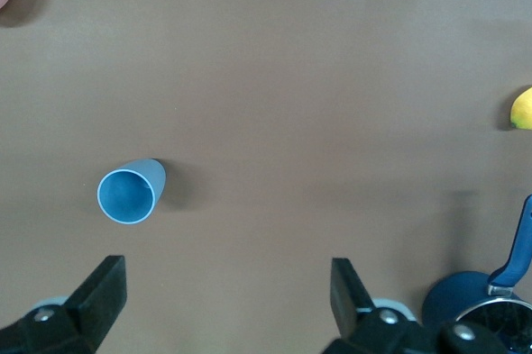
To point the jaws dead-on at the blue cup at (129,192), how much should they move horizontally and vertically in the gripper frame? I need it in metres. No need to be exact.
Left by 0.18 metres, down by 0.06 metres.
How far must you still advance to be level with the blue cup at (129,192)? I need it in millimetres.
364 millimetres.
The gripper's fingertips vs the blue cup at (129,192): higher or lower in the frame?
Lower.
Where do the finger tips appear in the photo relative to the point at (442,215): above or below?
Below.
